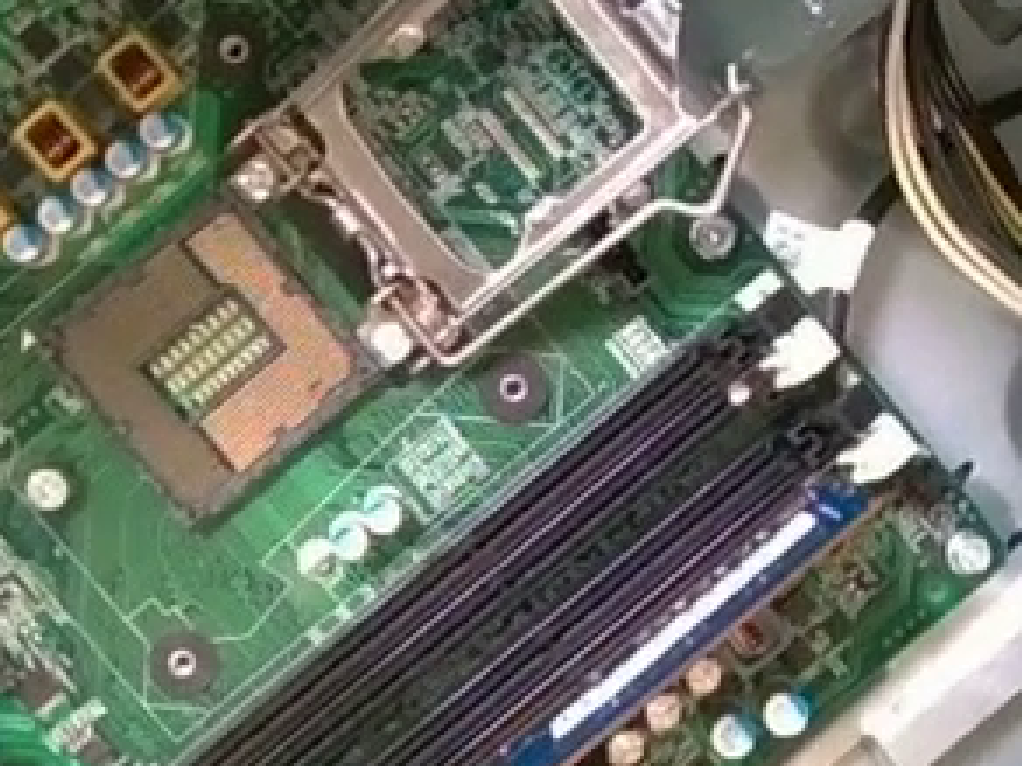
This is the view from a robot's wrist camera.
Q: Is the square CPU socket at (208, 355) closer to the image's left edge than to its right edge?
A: yes
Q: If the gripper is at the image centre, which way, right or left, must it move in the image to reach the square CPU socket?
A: left
